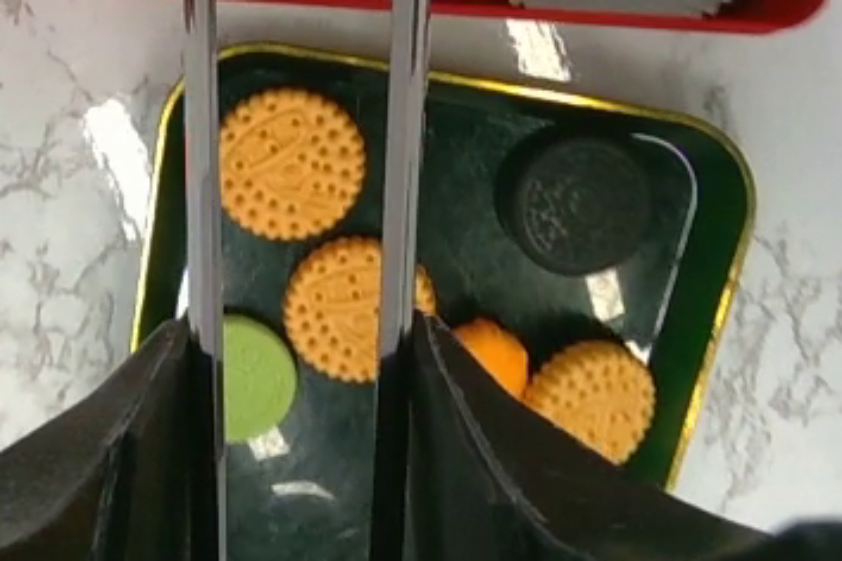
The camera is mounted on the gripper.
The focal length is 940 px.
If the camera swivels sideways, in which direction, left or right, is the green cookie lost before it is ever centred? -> Right
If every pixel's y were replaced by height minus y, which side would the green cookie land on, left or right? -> Left
